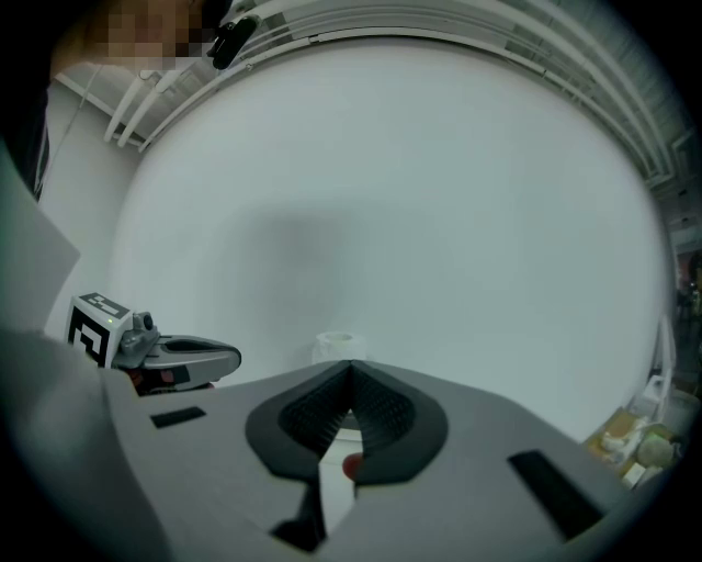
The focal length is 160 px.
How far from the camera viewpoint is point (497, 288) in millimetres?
237

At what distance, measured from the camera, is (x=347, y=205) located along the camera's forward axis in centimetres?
28.6

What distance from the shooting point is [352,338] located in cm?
26.1

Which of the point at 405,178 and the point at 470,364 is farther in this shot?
the point at 405,178

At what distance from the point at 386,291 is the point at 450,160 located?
0.299 m

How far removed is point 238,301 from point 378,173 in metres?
0.376

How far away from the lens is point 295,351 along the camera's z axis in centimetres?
27.4

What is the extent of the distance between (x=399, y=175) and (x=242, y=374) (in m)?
0.512

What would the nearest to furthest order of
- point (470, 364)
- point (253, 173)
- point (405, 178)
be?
point (470, 364) < point (405, 178) < point (253, 173)

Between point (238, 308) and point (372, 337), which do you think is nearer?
point (372, 337)

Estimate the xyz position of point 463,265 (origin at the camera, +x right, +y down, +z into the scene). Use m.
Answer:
(0.188, -0.022, 0.250)

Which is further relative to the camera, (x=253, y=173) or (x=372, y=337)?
(x=253, y=173)

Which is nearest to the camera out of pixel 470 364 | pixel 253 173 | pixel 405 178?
pixel 470 364

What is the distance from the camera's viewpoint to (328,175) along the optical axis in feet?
0.975

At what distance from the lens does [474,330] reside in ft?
0.777

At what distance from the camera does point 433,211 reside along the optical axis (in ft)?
0.866

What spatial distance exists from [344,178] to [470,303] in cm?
32.1

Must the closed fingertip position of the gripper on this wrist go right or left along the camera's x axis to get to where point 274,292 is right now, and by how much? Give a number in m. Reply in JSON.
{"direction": "left", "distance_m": 0.136}

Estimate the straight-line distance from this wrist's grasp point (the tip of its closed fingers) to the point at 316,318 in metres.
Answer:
0.177

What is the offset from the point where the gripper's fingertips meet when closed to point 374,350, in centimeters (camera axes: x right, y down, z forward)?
(4.4, 6.6, 15.1)

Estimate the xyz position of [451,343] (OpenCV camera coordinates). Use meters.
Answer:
(0.165, 0.108, 0.241)

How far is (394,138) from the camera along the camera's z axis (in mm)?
287

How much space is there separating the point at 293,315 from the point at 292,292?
1.62 inches

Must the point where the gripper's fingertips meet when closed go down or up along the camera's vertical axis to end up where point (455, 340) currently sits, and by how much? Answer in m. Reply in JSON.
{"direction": "down", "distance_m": 0.051}

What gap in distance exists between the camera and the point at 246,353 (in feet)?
0.936

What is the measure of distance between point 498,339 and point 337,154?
478 mm

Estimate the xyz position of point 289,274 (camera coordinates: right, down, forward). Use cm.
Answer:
(-11.5, -0.6, 28.8)
